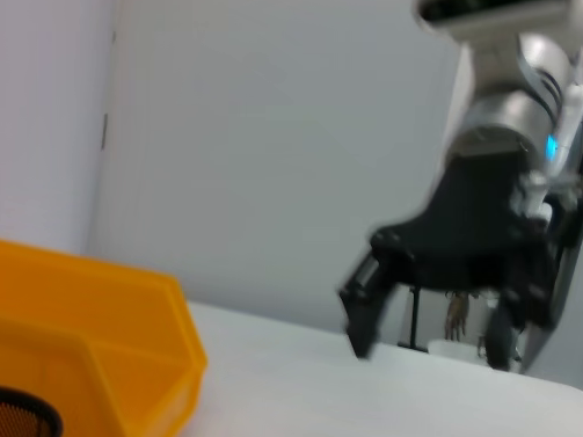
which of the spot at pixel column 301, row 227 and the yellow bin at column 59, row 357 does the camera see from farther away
The more distant is the spot at pixel column 301, row 227.
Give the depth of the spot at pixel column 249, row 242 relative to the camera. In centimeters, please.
Roughly 88.1 cm.
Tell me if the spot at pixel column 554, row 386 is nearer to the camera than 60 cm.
No.
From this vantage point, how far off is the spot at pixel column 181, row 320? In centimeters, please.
Roughly 52.7 cm.
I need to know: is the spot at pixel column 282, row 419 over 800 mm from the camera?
No.
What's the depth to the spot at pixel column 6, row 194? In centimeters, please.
I'd estimate 68.1 cm.
